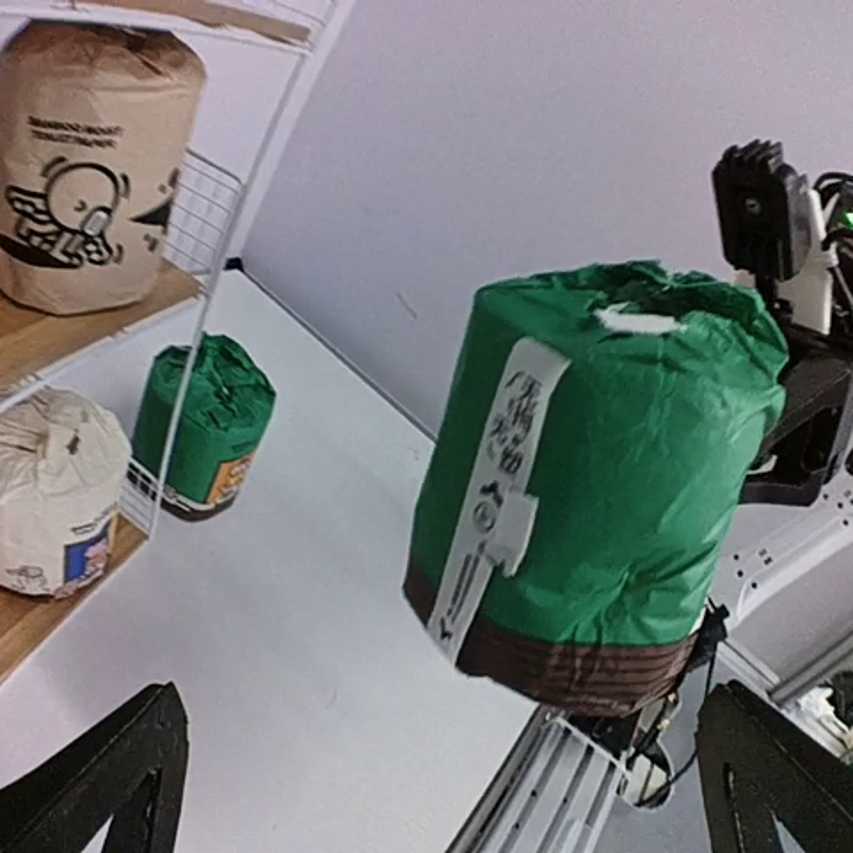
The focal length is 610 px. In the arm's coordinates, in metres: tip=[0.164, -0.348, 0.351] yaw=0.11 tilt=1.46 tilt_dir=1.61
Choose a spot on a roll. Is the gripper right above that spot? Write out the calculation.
Roll: at (606, 478)
Going straight down, the gripper lands: below the image
Offset right in the image ≈ 0.036 m
Offset up in the image ≈ 0.067 m
Image right, in the arm's axes = (cos(yaw), sin(yaw)) = (cos(0.11), sin(0.11)) = (0.994, 0.110)
Image up, in the arm's axes = (-sin(yaw), cos(yaw)) = (-0.110, 0.994)
Move = offset right * image right + offset up * image up = 0.036 * (0.994, 0.110) + 0.067 * (-0.110, 0.994) = (0.028, 0.071) m
Goal = tip + move = (0.164, -0.348) + (0.028, 0.071) = (0.192, -0.277) m
Length of the move = sqrt(0.028^2 + 0.071^2) = 0.076 m
Lined up (within 0.02 m)? 0.076 >= 0.02, so no
